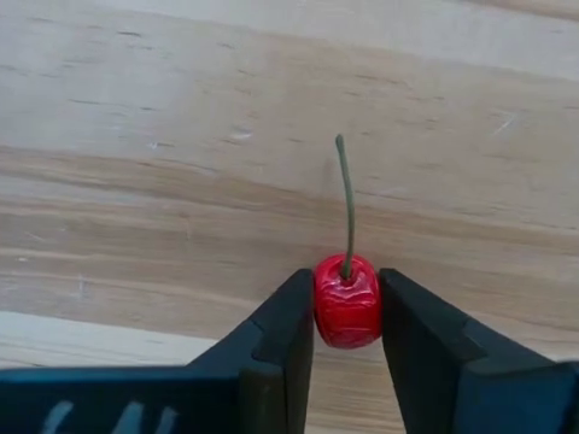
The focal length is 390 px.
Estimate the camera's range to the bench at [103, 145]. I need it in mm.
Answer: That's 104 mm.
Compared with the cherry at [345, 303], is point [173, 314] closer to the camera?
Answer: no
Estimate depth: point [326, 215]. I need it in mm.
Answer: Its depth is about 106 mm.
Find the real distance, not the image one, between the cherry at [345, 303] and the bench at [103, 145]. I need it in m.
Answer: Around 0.075 m, point to point.
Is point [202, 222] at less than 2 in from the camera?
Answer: no
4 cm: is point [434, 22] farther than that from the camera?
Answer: yes
